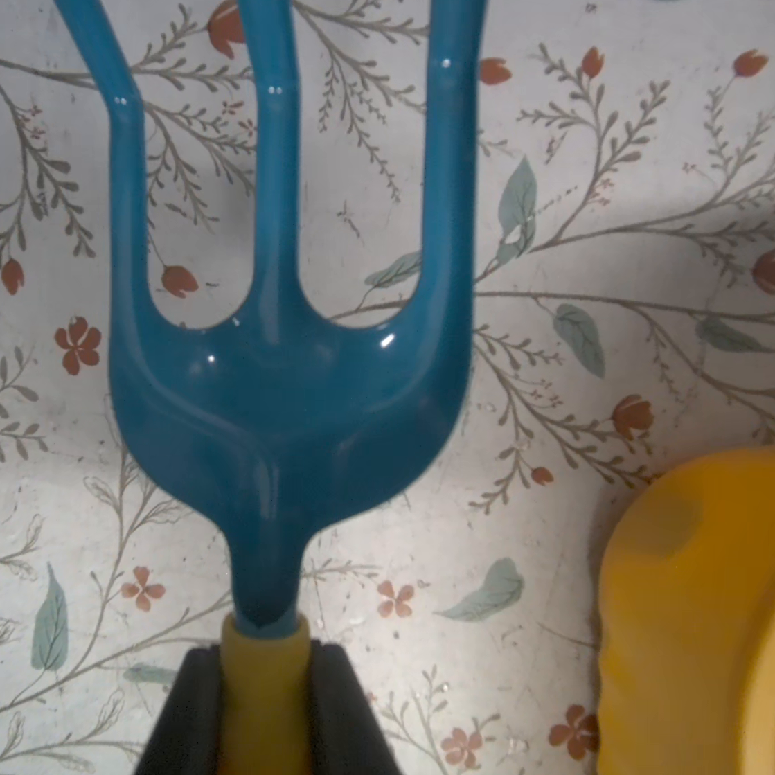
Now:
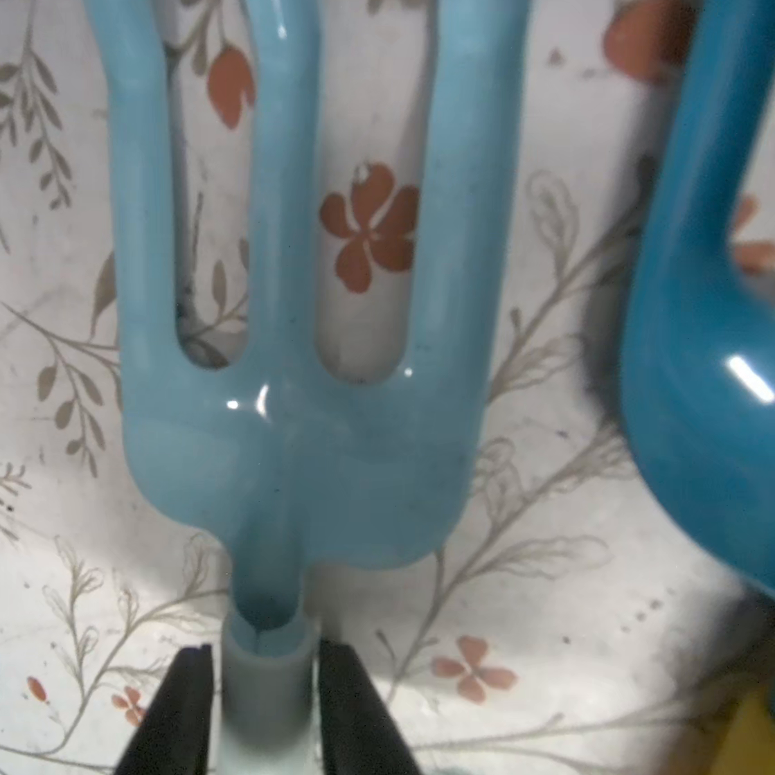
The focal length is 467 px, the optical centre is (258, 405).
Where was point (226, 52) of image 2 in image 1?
[11, 262]
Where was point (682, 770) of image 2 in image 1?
hidden
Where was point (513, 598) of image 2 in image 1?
[157, 538]
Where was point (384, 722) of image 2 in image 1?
on the gripper
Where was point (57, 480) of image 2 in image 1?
out of view
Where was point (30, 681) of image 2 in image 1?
out of view
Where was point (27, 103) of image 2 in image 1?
out of view
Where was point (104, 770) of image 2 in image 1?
out of view
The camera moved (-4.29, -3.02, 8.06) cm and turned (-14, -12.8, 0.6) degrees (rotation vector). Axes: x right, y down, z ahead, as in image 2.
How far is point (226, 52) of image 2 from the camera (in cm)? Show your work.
In image 1: (11, 262)
Lens distortion: small, but non-square pixels can throw off triangulation
Depth by eye ≈ 7.3 cm
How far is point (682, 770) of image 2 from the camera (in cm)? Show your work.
In image 1: hidden, so can't triangulate
Depth by eye ≈ 8.2 cm
